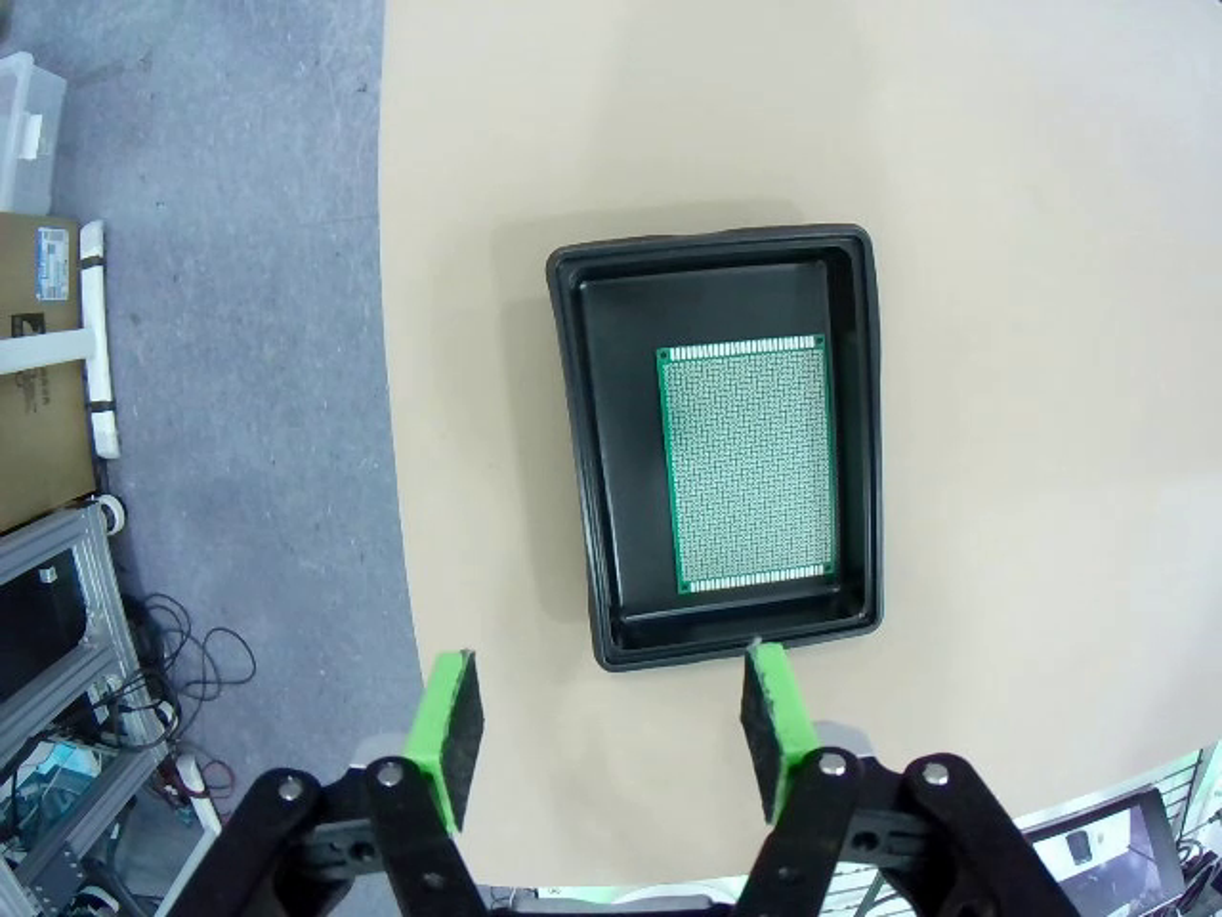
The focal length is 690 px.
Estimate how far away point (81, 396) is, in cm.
110.7
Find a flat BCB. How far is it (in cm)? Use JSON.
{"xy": [747, 467], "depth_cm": 31.9}
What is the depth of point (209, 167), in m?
1.053
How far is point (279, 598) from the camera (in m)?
1.264
